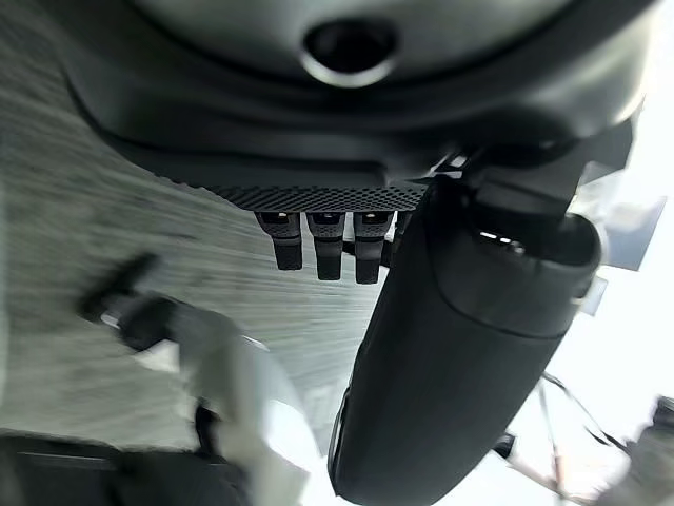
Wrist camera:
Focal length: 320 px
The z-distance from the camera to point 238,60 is 4.4 cm.
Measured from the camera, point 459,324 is 6.2 cm away.
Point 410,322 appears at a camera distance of 6.6 cm.
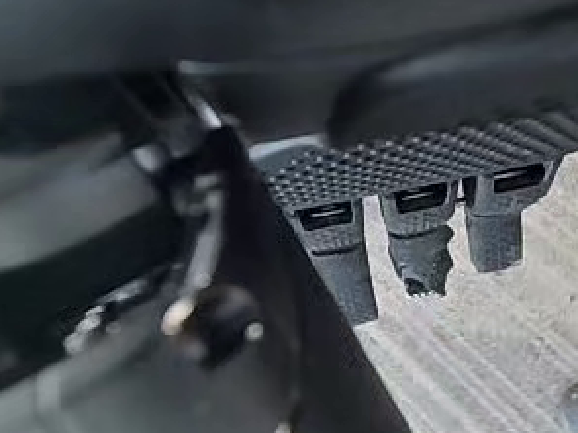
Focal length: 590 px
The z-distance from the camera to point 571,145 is 9.6 cm.
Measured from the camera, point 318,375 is 6.6 cm away.
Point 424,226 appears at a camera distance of 15.7 cm.
